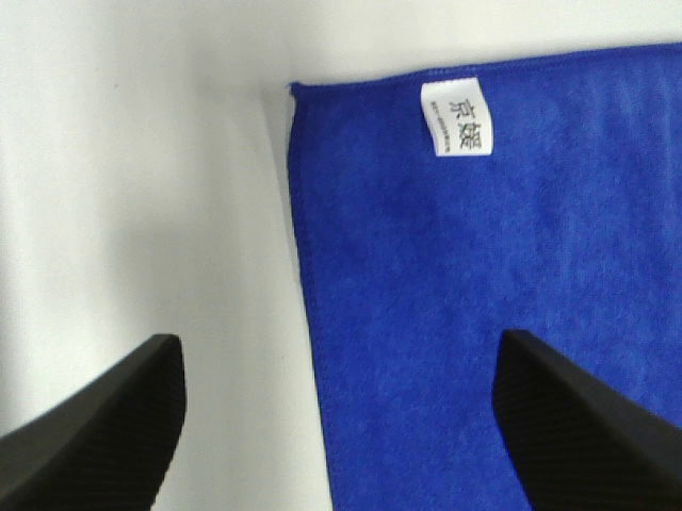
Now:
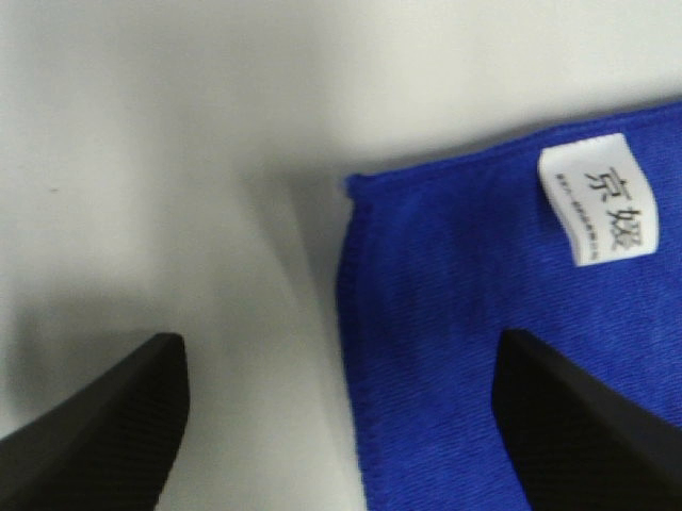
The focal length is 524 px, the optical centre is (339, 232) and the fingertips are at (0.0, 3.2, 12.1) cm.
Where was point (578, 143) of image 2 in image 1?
[446, 81]
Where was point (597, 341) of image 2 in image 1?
[462, 219]
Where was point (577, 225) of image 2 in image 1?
[438, 130]
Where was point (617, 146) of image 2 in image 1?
[472, 85]
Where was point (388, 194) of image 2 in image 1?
[319, 100]
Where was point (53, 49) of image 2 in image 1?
out of view
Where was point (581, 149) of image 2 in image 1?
[448, 86]
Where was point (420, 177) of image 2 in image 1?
[340, 92]
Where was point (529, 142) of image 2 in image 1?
[411, 77]
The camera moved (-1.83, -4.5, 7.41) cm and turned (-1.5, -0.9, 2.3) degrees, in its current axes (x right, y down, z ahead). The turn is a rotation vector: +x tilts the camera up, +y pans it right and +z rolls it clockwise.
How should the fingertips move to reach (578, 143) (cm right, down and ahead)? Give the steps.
Match in image 1: (446, 81)
Lens distortion: small
Without the rotation = (446, 81) rotated by (1.5, 0.9, -2.3) degrees = (449, 61)
Parallax in x = 449 - 578 = -129 px
Pixels from centre = 449 - 339 = 110 px
Depth = (focal length × move right - pixels from centre × move ahead) / parallax = (524 × (-1.83) - 110 × 7.41) / (-129) = (-958.92 - 815.1) / (-129) = -1774.02 / (-129) = 13.8 cm
Right of the camera = (x - centre x) × depth / focal length = (578 - 339) × 13.8 / 524 = 6.3 cm
Down from the camera = (y - centre y) × depth / focal length = (143 - 232) × 13.8 / 524 = -2.3 cm
From the fingertips = (right, down, depth) - fingertips = (6.3, -2.3, 13.8) - (0.0, 3.2, 12.1) = (6.3, -5.5, 1.7) cm
Between the fingers? no
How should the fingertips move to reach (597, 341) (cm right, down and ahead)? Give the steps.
Match in image 1: (462, 219)
Lens distortion: small
Without the rotation = (462, 219) rotated by (1.5, 0.9, -2.3) degrees = (470, 200)
Parallax in y = 200 - 341 = -141 px
Pixels from centre = 200 - 232 = -32 px
Depth = (focal length × move down - pixels from centre × move ahead) / parallax = (524 × (-4.5) - (-32) × 7.41) / (-141) = (-2358 - (-237.12)) / (-141) = -2120.88 / (-141) = 15.0 cm
Right of the camera = (x - centre x) × depth / focal length = (597 - 339) × 15.0 / 524 = 7.4 cm
Down from the camera = (y - centre y) × depth / focal length = (341 - 232) × 15.0 / 524 = 3.1 cm
From the fingertips = (right, down, depth) - fingertips = (7.4, 3.1, 15.0) - (0.0, 3.2, 12.1) = (7.4, -0.1, 2.9) cm
Between the fingers? no
